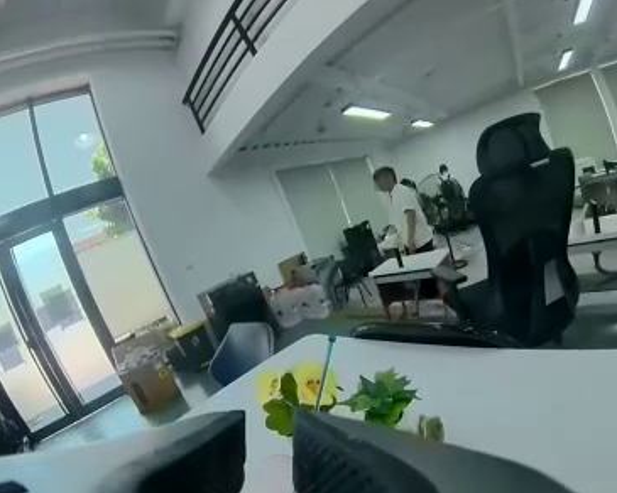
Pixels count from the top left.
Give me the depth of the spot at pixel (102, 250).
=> 252.4 cm.
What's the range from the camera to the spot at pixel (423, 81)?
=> The spot at pixel (423, 81) sits about 348.0 cm away.
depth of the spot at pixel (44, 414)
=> 158.5 cm.
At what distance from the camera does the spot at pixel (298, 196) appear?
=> The spot at pixel (298, 196) sits about 438.3 cm away.
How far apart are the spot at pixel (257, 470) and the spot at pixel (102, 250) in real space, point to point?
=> Best guess: 332.9 cm.
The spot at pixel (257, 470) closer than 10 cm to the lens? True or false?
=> False
